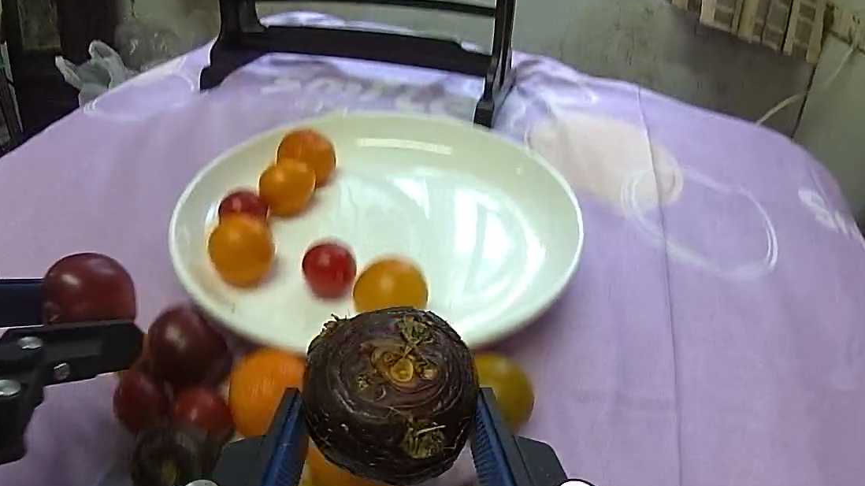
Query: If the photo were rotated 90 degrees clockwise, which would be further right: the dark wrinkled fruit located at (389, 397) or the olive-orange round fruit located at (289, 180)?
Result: The olive-orange round fruit.
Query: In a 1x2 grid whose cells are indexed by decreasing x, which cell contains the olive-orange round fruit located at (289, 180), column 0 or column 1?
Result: Column 1.
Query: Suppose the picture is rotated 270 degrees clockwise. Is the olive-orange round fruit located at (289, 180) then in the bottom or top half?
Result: Bottom.
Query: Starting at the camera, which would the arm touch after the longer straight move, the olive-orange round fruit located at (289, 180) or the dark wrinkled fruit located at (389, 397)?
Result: The olive-orange round fruit.
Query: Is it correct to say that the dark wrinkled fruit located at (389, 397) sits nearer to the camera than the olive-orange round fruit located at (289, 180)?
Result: Yes.
